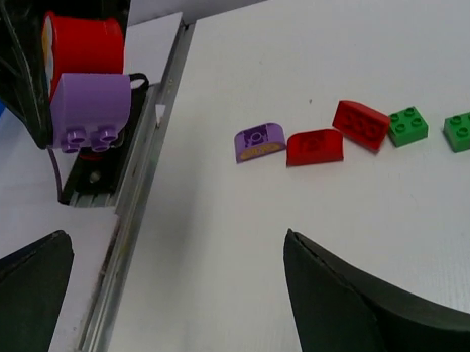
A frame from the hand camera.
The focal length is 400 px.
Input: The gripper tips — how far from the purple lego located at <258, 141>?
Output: It's 0.347 metres.
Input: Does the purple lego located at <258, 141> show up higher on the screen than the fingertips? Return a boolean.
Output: True.
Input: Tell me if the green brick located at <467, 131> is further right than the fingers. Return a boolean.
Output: true
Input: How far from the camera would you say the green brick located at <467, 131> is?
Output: Approximately 0.372 metres.
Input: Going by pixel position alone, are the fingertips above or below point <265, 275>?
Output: The fingertips appear above point <265, 275> in the picture.
